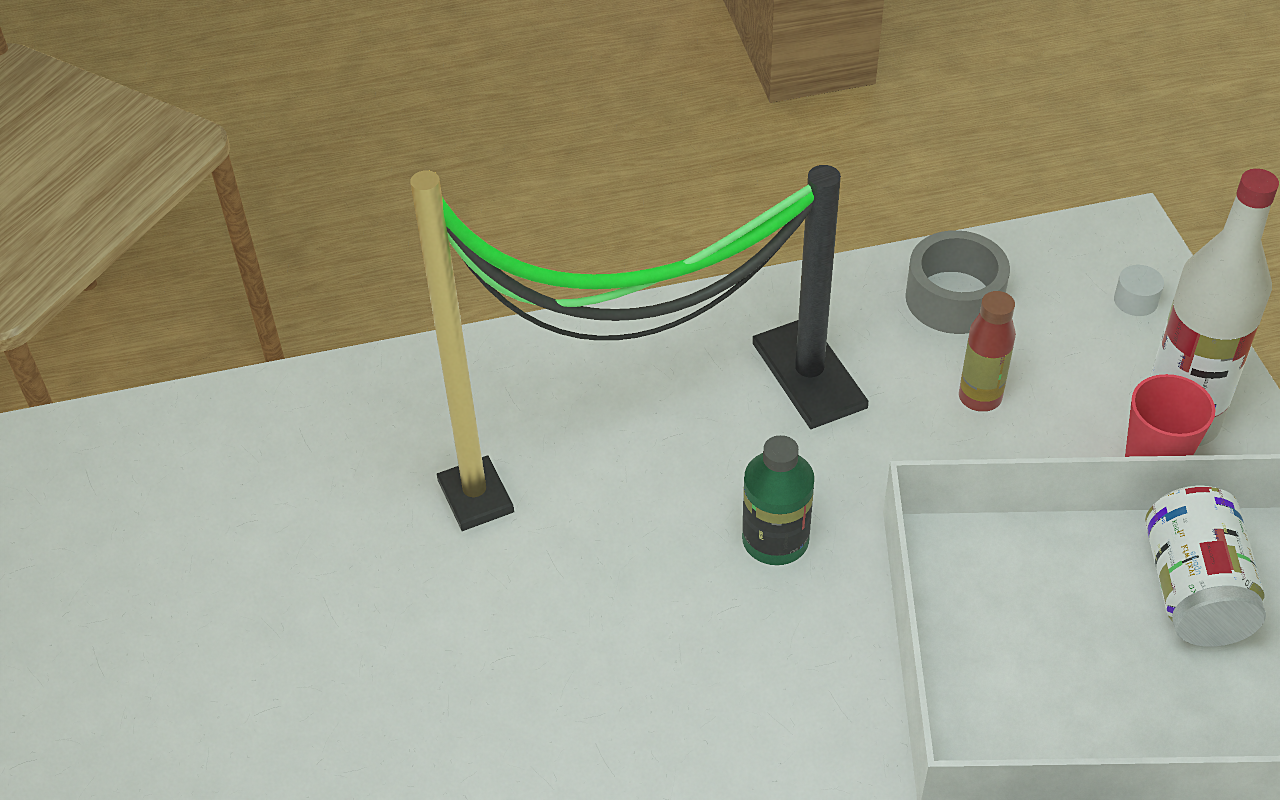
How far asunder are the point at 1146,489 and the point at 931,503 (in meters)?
0.191

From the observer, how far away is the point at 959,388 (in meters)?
1.653

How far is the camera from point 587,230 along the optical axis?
2.754m

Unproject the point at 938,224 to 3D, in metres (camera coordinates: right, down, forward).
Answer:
(0.478, -0.281, 2.743)

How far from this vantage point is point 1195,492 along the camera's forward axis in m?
1.471

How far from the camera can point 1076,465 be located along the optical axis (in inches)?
59.41

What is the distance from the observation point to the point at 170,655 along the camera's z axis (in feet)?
4.879

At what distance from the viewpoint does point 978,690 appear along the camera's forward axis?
1.441 meters

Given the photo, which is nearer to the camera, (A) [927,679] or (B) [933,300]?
(A) [927,679]

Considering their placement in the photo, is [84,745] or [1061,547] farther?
[1061,547]

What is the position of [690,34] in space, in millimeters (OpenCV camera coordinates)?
(91, -656, 3076)

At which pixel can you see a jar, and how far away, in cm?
[1205, 566], 142.4 cm

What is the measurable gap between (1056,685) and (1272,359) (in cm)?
127.9

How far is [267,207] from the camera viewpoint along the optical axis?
2.808 m

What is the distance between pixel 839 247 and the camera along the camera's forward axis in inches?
106.86

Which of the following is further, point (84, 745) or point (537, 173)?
point (537, 173)

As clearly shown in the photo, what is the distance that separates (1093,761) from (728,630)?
0.331 m

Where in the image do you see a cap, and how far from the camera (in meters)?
[1138,290], 1.701 meters

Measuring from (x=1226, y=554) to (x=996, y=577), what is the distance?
19.6 cm
